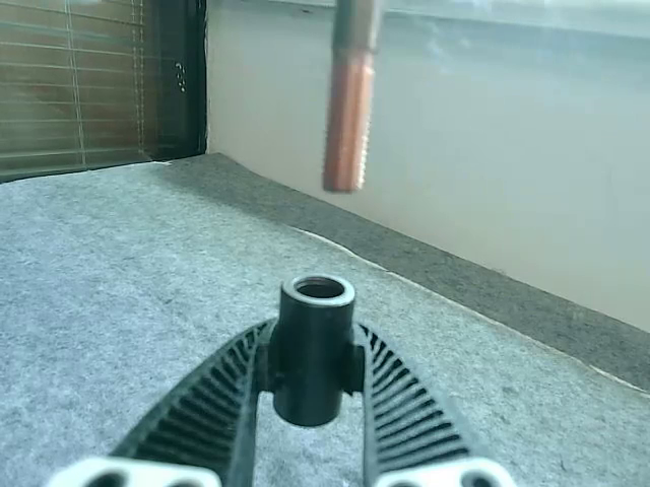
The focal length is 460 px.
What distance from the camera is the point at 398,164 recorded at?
1.808ft

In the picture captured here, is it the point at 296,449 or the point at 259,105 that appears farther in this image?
the point at 259,105

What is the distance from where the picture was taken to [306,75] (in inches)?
23.93

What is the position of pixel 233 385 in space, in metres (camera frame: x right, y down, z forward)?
(-0.022, 0.030, 0.098)

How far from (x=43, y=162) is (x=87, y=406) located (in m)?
0.480

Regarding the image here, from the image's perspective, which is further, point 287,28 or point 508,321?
point 287,28

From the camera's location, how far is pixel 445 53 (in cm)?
47.8

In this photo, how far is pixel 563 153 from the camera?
0.431 m

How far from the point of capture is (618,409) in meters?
0.324

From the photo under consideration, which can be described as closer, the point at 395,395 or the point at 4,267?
the point at 395,395

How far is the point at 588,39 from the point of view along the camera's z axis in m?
0.394

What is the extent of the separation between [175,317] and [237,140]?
0.433 metres

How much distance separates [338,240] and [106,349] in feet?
0.889

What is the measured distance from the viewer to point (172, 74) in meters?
0.691

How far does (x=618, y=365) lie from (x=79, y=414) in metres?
0.390

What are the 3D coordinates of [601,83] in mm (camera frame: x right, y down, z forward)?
(229, -139, 397)

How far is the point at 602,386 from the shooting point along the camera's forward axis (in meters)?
0.345

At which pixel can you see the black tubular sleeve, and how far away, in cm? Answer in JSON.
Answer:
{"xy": [315, 345], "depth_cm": 11.2}
